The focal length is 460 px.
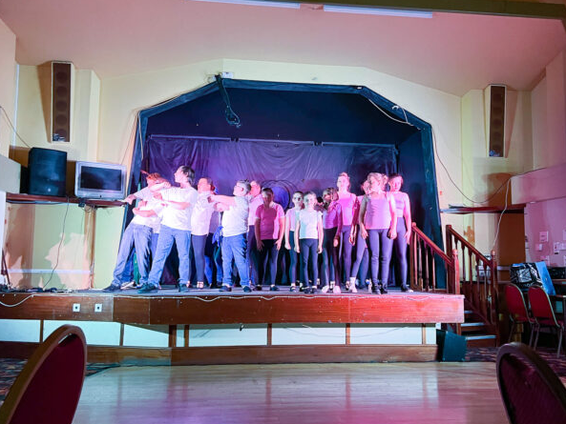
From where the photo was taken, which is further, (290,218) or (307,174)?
(307,174)

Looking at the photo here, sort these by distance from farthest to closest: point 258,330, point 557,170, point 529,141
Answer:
point 529,141
point 557,170
point 258,330

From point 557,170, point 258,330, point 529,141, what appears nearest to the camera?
point 258,330

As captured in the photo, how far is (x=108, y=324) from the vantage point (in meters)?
5.66

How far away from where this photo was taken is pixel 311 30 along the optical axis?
6.78 metres

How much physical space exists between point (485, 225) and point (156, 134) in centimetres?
595

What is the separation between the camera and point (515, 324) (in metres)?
6.82

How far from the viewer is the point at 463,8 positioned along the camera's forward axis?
6266 mm

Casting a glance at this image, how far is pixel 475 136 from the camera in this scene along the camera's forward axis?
7.83m

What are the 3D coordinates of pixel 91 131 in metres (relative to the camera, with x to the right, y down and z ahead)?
(-2.99, -1.27, 7.38)

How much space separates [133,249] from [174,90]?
2.72 meters

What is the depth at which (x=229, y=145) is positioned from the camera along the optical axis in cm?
848

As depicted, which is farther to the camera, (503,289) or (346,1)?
(503,289)

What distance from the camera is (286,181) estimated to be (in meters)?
8.55

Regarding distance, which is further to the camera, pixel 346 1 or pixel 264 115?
pixel 264 115

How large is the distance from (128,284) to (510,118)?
6.75 meters

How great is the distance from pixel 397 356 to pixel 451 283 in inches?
50.1

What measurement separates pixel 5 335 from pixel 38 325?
1.54 feet

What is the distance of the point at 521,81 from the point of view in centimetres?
763

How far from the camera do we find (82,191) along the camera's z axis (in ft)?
22.4

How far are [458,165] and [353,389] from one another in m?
5.02

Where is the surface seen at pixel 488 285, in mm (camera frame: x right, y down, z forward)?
(3274, 1172, 7255)

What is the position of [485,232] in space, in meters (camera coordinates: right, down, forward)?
(3.45, 0.34, 7.76)
